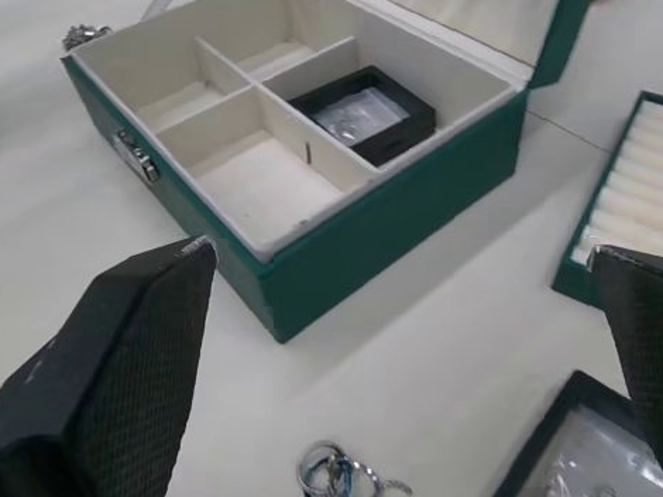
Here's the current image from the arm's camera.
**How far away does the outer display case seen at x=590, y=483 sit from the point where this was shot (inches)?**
approx. 8.1 inches

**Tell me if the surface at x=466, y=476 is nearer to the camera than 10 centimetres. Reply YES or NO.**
NO

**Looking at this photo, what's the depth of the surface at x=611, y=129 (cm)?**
approx. 33.2 centimetres

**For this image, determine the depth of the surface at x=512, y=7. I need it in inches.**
approx. 11.1 inches

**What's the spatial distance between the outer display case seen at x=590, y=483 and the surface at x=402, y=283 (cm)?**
approx. 11.7 centimetres

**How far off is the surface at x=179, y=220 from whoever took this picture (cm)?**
approx. 30.3 centimetres

